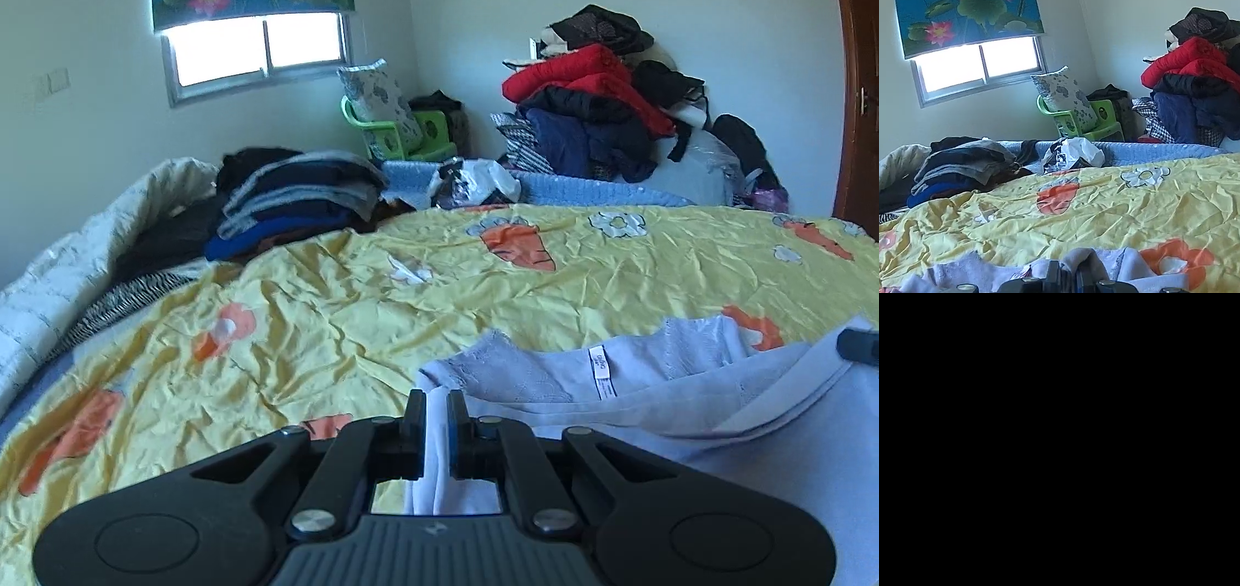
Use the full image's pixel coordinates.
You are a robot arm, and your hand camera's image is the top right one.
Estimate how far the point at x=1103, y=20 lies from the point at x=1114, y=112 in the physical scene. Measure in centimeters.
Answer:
About 93 centimeters.
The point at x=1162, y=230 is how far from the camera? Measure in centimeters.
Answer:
Close to 38 centimeters.
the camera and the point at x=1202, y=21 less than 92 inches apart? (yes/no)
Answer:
yes
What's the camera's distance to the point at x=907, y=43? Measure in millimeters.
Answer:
Its depth is about 1919 millimeters.
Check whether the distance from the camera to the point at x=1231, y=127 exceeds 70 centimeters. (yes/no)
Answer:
yes
